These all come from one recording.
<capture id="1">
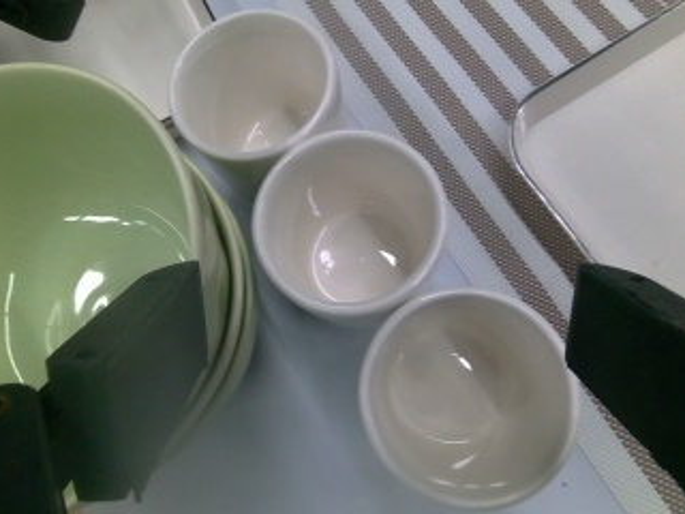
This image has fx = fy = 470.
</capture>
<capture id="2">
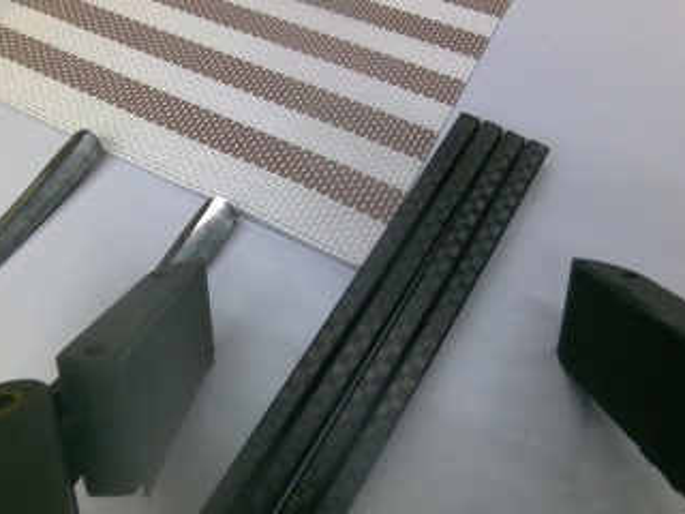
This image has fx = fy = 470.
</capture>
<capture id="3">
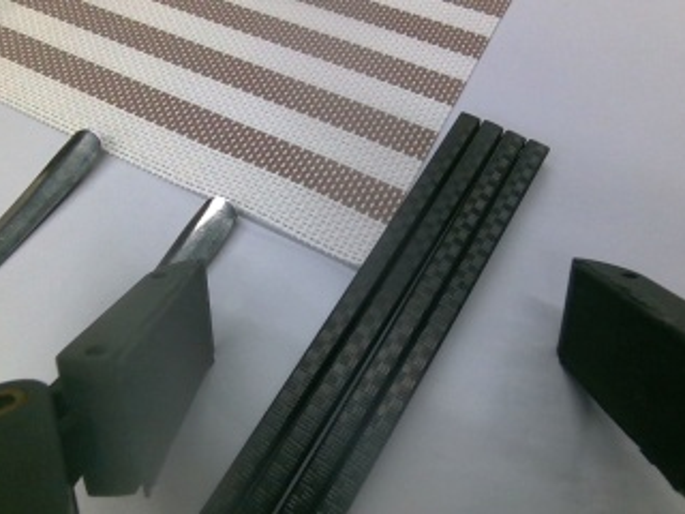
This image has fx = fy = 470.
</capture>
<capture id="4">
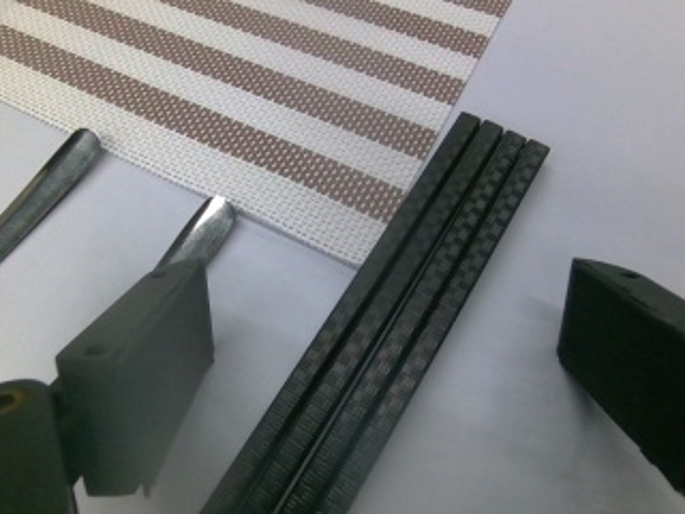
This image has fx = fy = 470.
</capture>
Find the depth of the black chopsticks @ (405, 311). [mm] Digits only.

101

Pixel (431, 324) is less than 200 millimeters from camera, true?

Yes

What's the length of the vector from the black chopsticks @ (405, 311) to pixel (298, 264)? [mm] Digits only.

28

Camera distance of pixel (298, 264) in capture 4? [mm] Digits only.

112

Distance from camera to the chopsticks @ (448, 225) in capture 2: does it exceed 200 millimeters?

No

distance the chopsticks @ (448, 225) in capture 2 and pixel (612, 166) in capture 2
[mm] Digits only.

53

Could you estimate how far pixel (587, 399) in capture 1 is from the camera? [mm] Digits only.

192

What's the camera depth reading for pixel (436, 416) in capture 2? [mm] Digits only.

95

